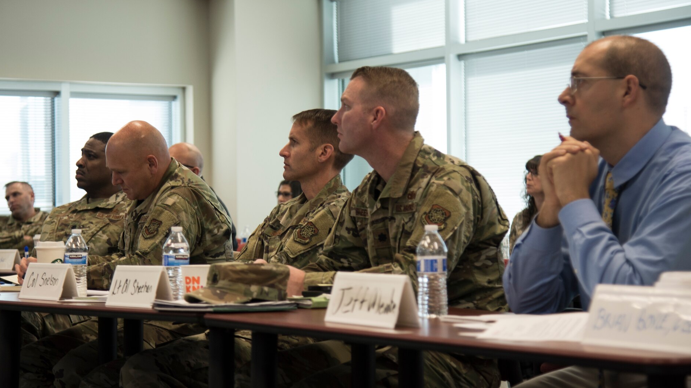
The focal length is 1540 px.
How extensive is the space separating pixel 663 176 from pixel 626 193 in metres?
0.20

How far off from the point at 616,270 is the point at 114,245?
4327 mm

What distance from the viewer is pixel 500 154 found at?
13359 millimetres

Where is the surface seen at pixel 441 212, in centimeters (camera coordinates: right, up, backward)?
(25, -5, -400)

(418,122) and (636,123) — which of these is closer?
(636,123)

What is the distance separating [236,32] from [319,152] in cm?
921

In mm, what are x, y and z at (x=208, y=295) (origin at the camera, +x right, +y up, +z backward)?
(-330, -244, -3703)

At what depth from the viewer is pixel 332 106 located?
627 inches

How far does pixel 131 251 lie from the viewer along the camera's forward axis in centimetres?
619

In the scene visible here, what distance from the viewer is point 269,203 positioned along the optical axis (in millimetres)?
15449

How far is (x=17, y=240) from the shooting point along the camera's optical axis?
1281cm

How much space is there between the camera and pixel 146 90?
51.9ft

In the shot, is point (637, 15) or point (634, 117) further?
point (637, 15)

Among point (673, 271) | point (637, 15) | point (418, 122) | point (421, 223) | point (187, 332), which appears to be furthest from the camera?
point (418, 122)

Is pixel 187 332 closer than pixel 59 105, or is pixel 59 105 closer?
pixel 187 332

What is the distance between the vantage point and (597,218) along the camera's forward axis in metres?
3.18

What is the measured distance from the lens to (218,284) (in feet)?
12.3

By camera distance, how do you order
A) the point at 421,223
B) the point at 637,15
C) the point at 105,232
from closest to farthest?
the point at 421,223 → the point at 105,232 → the point at 637,15

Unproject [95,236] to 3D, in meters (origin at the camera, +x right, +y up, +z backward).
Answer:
(-1.16, -0.20, -7.14)

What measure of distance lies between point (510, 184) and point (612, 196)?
382 inches

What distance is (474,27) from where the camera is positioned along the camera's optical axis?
538 inches

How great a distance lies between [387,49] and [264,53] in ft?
4.26

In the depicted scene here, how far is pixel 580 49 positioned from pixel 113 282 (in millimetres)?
8438
